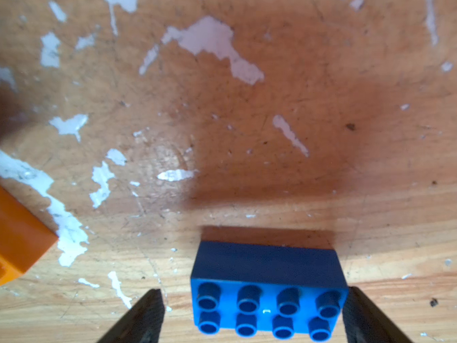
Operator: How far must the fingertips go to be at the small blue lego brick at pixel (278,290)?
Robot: 1.2 cm
